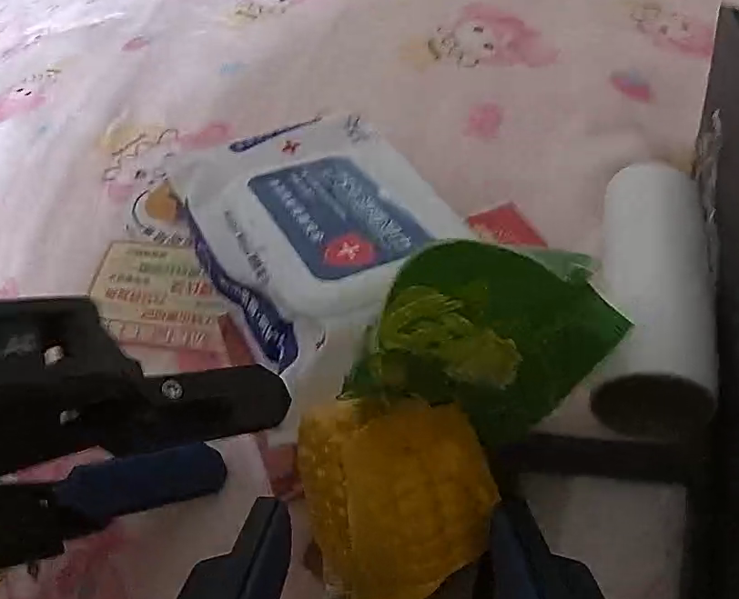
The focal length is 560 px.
<question>What's the spatial distance between the white paper roll @ [656, 299] and the spot at pixel [36, 224] in mm?</question>
<answer>300 millimeters</answer>
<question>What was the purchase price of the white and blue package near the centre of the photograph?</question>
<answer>The purchase price of the package cannot be determined from the photograph.</answer>
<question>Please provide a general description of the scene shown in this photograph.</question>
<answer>A pink cloth printed with cartoon figures covers the surface, on which lie a white and blue soft package, a printed card and a white cylinder. In the foreground, a piece of yellow corn is positioned near dark gripper fingers, with a large green leaf just behind it. Part of a black tool with a dark blue section extends in from the left.</answer>
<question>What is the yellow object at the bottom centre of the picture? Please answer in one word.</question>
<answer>Corn</answer>
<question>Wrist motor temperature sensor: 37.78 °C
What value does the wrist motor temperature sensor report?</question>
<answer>The wrist motor temperature sensor reports 37.78 °C.</answer>
